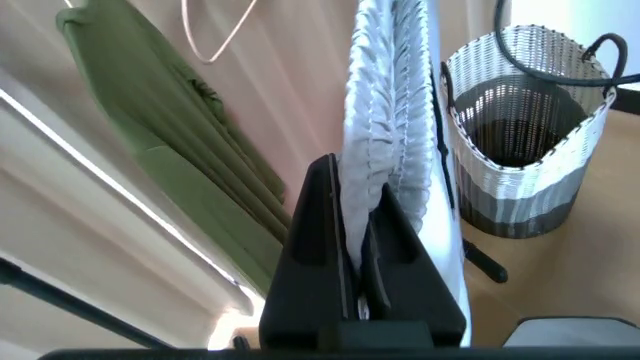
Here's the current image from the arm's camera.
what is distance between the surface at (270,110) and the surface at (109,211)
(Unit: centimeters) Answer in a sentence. The direct distance between the surface at (270,110) and the surface at (109,211) works out to 42.6 centimeters.
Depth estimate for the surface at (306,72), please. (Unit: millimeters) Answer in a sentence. In this image, the depth of the surface at (306,72) is roughly 783 millimeters.
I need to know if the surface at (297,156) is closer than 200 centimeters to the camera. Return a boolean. true
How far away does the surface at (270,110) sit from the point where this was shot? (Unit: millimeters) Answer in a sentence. The z-distance from the camera to the surface at (270,110) is 790 millimeters.
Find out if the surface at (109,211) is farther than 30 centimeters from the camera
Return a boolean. true
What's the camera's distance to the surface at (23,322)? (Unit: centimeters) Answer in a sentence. The camera is separated from the surface at (23,322) by 73.7 centimeters.
